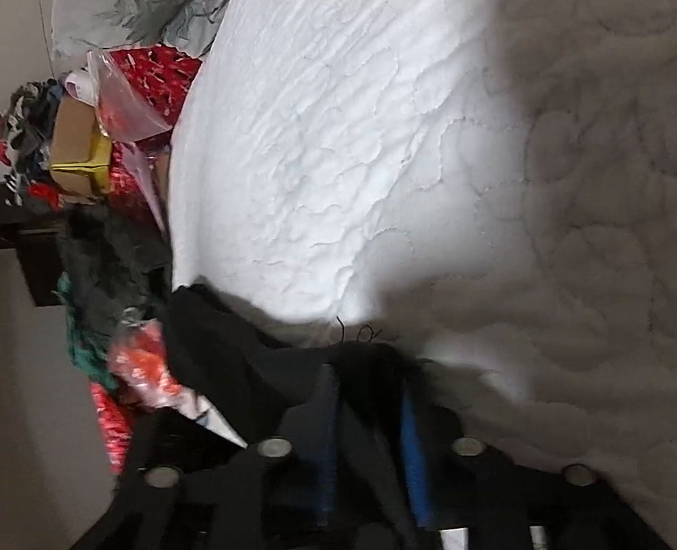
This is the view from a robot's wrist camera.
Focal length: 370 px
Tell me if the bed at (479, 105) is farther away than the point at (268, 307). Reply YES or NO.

NO

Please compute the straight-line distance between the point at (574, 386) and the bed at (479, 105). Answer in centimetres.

roughly 6.2 cm

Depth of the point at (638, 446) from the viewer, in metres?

Maybe 0.045 m.

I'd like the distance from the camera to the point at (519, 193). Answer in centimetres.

6.7 cm.

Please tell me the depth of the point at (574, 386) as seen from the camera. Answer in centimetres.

5.8 cm or so.

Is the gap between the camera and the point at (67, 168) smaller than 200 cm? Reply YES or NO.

YES

